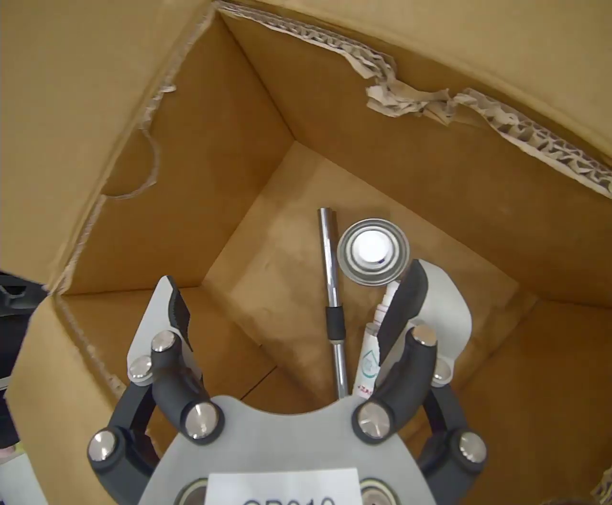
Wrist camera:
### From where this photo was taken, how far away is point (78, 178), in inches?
5.5

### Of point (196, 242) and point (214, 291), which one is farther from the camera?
point (214, 291)

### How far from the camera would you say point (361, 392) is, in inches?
8.0

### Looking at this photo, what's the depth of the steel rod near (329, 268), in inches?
9.3

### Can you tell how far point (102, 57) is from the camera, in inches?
4.9

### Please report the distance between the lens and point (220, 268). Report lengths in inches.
11.3

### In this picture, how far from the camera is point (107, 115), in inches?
5.4

